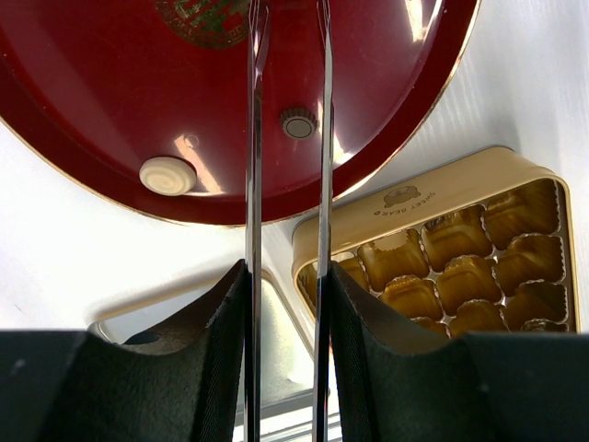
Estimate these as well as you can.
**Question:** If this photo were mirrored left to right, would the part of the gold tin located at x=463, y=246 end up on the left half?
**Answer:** Yes

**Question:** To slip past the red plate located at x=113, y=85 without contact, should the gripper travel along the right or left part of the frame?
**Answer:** Right

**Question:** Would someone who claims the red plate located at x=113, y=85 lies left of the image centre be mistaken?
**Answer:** No

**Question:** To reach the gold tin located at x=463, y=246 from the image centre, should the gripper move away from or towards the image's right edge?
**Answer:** Towards

